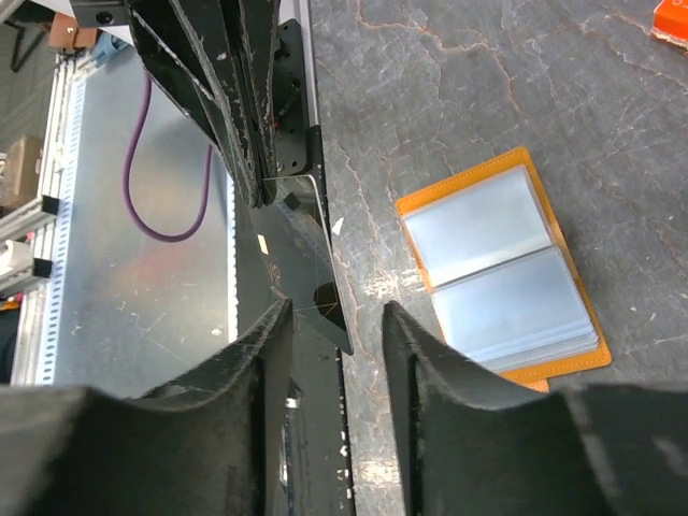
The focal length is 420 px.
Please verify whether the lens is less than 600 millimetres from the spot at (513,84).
Yep.
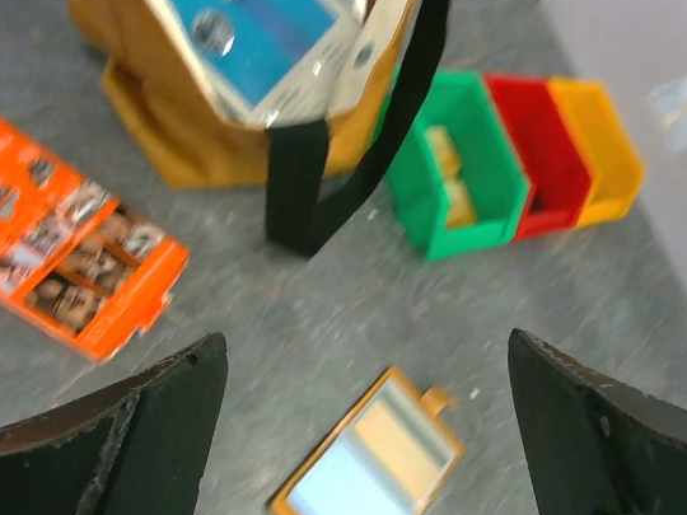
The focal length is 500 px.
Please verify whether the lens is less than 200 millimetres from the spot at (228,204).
Nope.
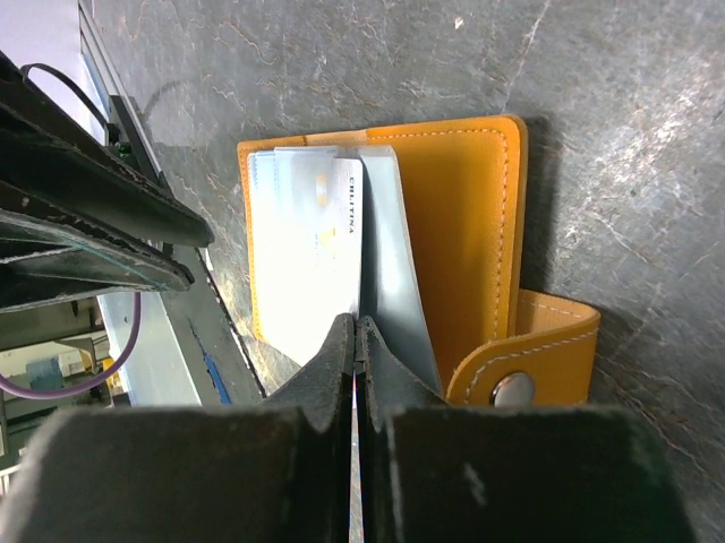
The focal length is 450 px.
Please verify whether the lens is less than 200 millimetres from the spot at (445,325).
Yep.
